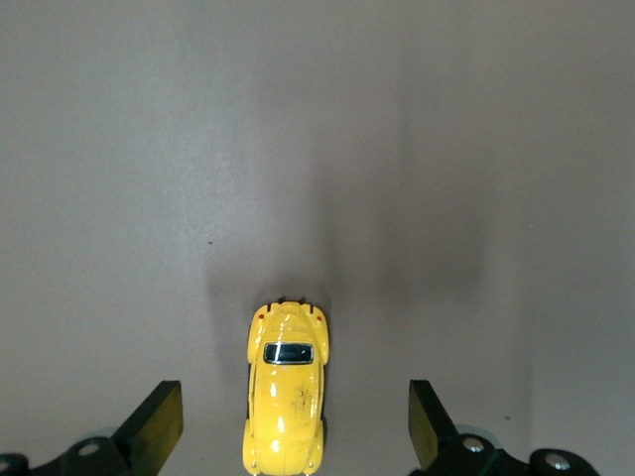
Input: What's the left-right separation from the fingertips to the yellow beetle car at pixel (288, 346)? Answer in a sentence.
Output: The side offset from the fingertips to the yellow beetle car works out to 0.6 centimeters to the left.
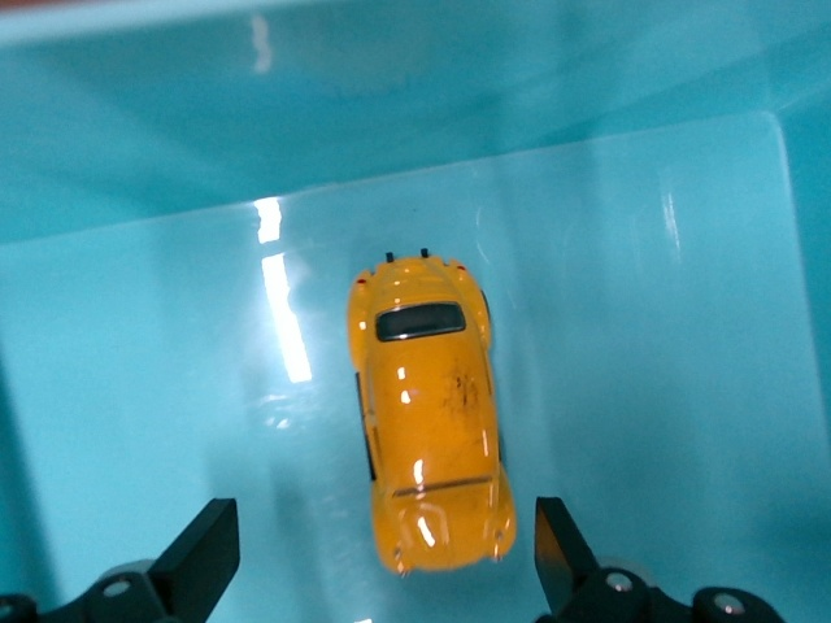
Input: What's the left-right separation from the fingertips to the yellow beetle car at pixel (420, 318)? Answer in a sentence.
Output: The side offset from the fingertips to the yellow beetle car works out to 1.0 centimeters to the right.
